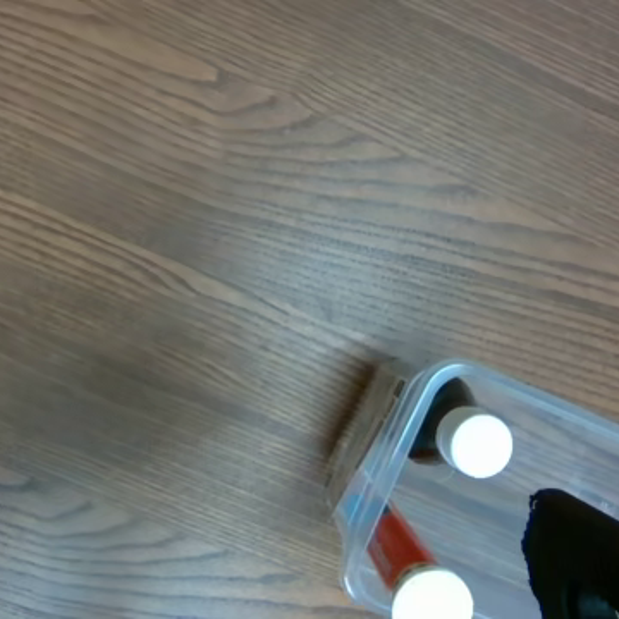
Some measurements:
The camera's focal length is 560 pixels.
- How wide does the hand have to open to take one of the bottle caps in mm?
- 35mm
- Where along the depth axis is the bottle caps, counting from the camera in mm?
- 256mm
